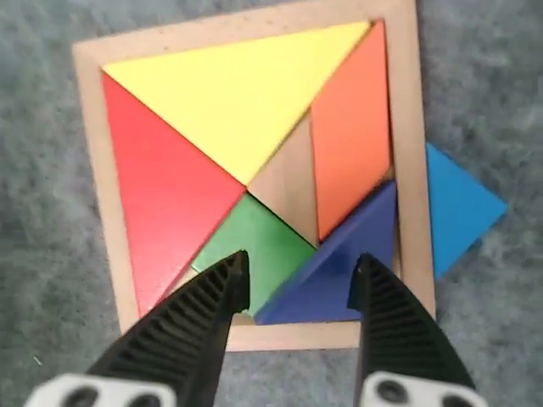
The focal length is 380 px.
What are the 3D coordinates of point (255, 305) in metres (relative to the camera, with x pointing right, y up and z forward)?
(-0.005, -0.043, 0.156)

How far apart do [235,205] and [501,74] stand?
0.340 ft

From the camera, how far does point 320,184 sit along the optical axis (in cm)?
14.4

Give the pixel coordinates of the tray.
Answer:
[101, 170]

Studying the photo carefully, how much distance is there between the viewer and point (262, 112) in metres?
0.144

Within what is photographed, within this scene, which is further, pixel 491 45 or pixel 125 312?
pixel 125 312

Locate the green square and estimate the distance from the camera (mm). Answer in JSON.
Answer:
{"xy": [259, 242], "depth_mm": 152}

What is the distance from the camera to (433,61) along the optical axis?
13.4cm

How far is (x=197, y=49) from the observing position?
145 mm

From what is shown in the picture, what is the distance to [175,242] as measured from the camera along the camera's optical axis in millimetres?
155

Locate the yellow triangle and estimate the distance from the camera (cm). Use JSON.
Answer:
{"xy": [238, 94], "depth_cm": 14.4}

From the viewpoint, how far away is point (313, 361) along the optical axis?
0.525ft

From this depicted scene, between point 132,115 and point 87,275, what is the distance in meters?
0.078

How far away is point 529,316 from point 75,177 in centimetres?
19.0

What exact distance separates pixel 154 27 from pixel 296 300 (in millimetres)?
117

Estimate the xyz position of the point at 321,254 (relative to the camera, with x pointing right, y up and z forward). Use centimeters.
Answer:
(2.1, -2.1, 14.6)

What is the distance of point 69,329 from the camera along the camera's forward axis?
184 millimetres

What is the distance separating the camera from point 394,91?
0.434ft
